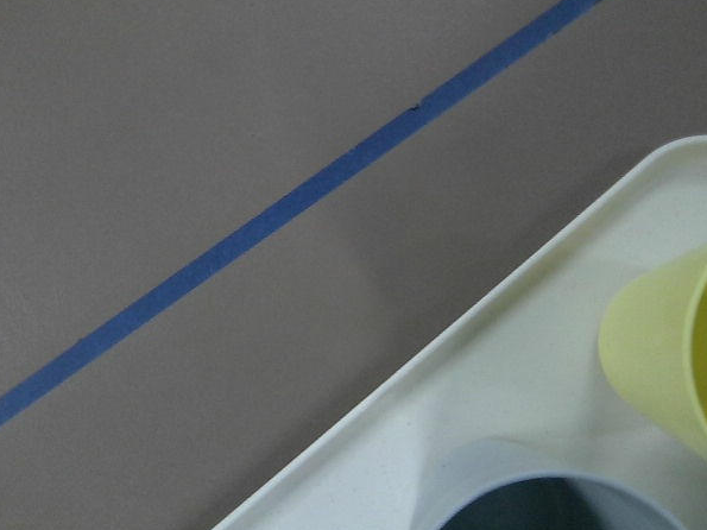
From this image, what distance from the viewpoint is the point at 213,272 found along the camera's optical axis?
0.225 m

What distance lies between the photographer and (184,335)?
22.3 cm

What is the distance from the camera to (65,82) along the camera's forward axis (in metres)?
0.237

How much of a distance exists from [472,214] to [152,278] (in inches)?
5.21

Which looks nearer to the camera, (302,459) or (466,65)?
(302,459)

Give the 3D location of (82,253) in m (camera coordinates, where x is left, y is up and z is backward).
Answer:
(0.113, 0.005, -0.229)

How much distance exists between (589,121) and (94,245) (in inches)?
8.20

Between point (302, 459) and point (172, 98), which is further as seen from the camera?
point (172, 98)

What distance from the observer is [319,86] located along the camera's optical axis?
9.08 inches

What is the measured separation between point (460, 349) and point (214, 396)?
99 millimetres

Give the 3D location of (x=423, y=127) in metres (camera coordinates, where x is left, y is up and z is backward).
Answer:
(-0.029, 0.056, -0.226)

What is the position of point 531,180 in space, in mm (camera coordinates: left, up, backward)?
(-71, 34, -221)

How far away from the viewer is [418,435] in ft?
0.696

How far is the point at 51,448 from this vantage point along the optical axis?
0.725ft

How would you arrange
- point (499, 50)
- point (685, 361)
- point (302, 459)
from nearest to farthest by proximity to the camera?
point (685, 361) < point (302, 459) < point (499, 50)

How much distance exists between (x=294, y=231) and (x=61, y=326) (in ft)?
0.340

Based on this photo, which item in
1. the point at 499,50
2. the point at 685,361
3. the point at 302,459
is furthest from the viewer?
the point at 499,50

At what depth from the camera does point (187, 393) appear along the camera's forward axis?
22.0 centimetres

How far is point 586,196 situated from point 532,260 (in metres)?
0.036

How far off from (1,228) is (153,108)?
0.082m

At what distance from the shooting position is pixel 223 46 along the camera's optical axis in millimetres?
235

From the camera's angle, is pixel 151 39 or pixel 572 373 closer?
pixel 572 373

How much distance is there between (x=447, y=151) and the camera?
225mm
